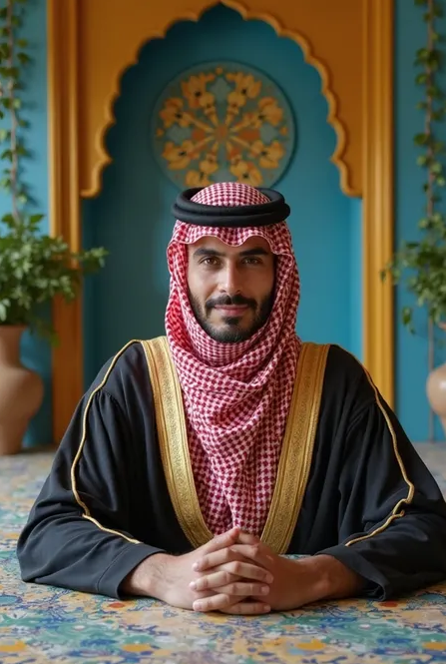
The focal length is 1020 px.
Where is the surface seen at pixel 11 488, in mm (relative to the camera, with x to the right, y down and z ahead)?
(-808, 598, 3883)

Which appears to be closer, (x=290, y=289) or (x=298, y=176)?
(x=290, y=289)

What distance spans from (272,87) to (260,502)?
12.4 ft

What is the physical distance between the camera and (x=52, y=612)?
172 centimetres

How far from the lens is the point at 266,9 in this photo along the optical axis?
201 inches

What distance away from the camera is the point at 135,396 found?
6.78 ft

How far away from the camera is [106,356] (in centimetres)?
562

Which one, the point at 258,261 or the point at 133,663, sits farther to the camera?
the point at 258,261

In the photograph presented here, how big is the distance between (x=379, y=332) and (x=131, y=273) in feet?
4.57

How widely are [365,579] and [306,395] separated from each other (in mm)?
428

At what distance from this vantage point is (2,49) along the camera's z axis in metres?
4.98

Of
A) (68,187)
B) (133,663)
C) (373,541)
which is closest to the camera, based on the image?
(133,663)

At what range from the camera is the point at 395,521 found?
1.90 meters

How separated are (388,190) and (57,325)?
70.8 inches

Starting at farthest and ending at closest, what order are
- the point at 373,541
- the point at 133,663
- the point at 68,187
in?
the point at 68,187
the point at 373,541
the point at 133,663

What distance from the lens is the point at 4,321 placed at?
4797 mm

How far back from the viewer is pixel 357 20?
5096 millimetres

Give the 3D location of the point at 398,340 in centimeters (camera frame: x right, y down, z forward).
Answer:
(89, 5, 513)

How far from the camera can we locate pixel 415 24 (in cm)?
504

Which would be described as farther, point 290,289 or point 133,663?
point 290,289

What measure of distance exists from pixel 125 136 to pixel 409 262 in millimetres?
1719

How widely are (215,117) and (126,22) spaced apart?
2.26 ft

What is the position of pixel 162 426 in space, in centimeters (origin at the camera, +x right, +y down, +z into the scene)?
(-12, 19, 205)
